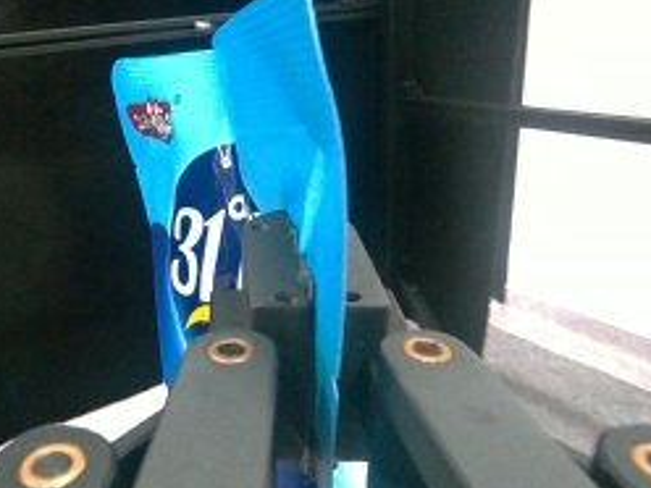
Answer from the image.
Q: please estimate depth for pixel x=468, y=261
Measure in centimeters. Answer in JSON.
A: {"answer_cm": 148.9}
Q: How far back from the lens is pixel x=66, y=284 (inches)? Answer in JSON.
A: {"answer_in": 46.6}
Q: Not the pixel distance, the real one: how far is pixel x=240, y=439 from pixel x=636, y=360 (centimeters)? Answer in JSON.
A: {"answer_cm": 195.4}
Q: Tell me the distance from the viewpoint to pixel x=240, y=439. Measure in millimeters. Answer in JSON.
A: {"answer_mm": 57}
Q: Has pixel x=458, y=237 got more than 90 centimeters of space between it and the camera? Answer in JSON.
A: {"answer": true}
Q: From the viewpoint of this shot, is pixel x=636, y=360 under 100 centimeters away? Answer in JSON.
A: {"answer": false}
